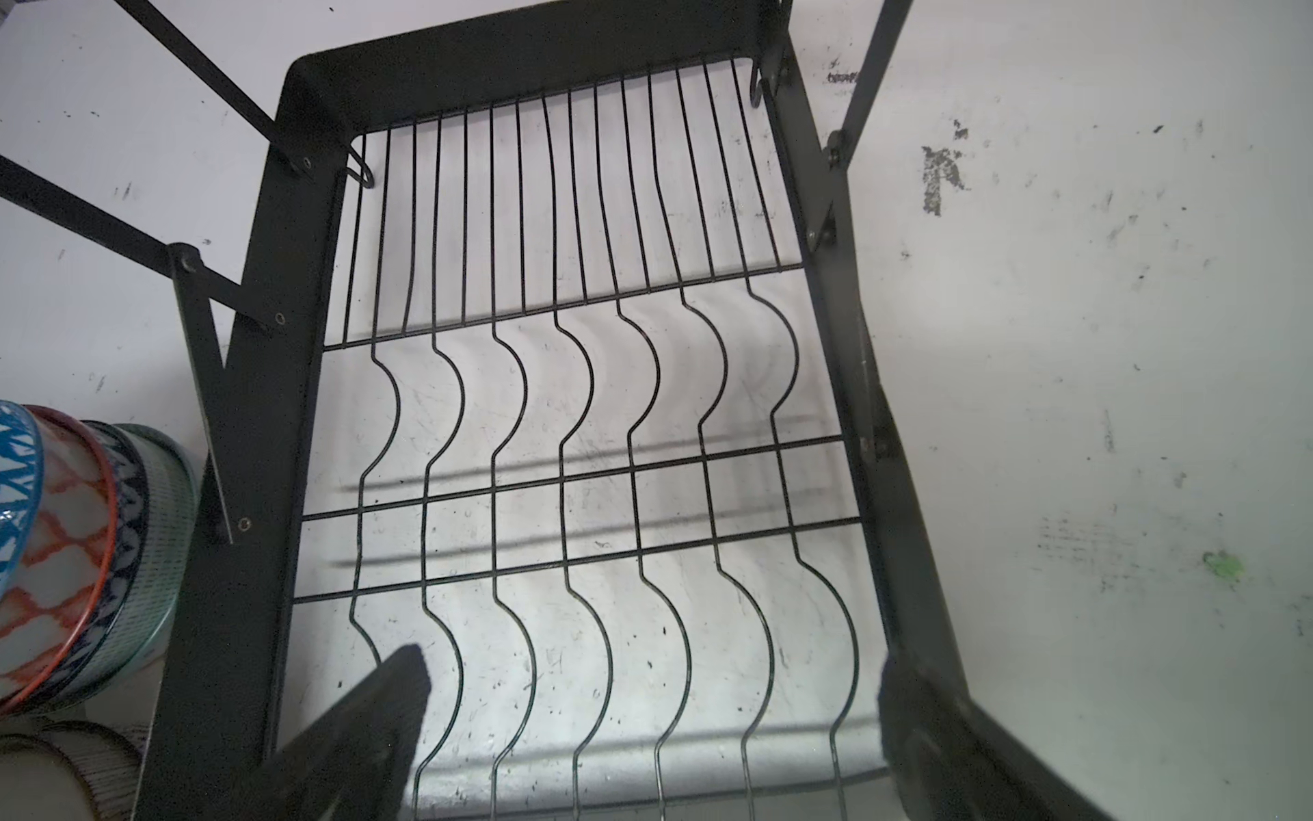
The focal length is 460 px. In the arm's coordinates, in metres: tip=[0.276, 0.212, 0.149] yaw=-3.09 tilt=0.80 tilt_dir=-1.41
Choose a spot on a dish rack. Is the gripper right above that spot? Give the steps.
Dish rack: pixel (558, 463)
Going straight down, the gripper lands at: (682, 613)
Gap right in the image ≈ -0.063 m
Gap up in the image ≈ 0.067 m
Image right, in the arm's axes = (cos(yaw), sin(yaw)) = (cos(-3.09), sin(-3.09)) = (-0.999, -0.052)
Image up, in the arm's axes = (-sin(yaw), cos(yaw)) = (0.052, -0.999)
Move = gap right × image right + gap up × image up = -0.063 × (-0.999, -0.052) + 0.067 × (0.052, -0.999) = (0.066, -0.064) m
New position = tip + move = (0.276, 0.212) + (0.066, -0.064) = (0.342, 0.148) m
Length of the move = √(0.066² + (-0.064)²) = 0.092 m
Lined up (within 0.02 m)? 0.092 ≥ 0.02, so no
